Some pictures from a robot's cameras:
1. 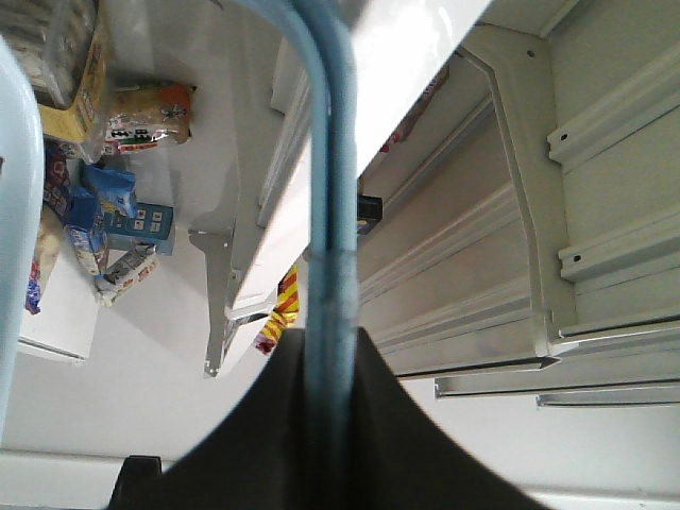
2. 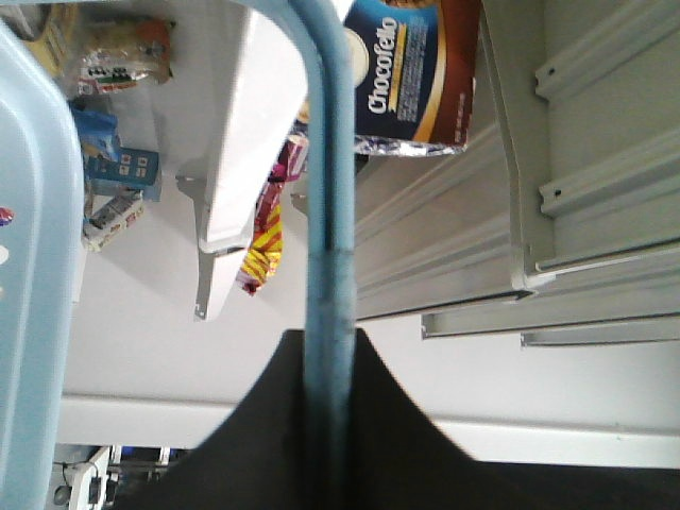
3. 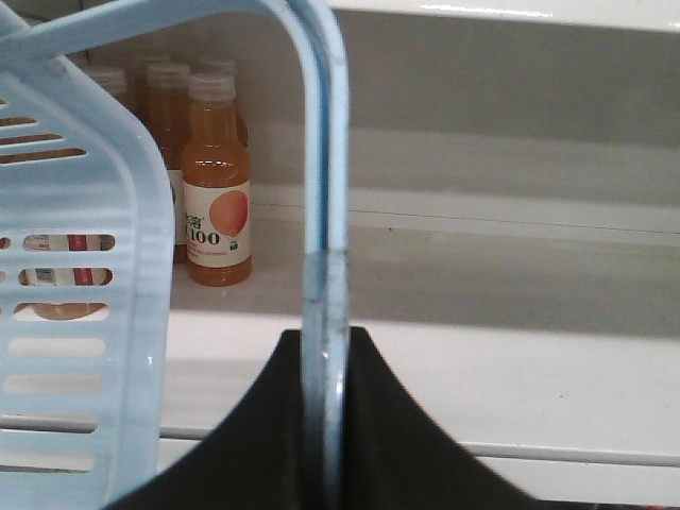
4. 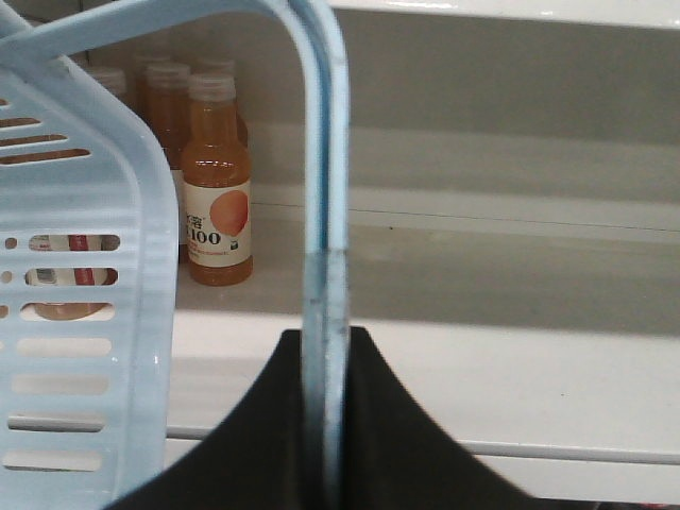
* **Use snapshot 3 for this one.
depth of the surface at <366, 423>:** 8 cm
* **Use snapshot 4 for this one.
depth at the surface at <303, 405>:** 10 cm
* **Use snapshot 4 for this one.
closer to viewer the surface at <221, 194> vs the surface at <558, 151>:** the surface at <221, 194>
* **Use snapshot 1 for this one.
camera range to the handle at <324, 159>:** 9 cm
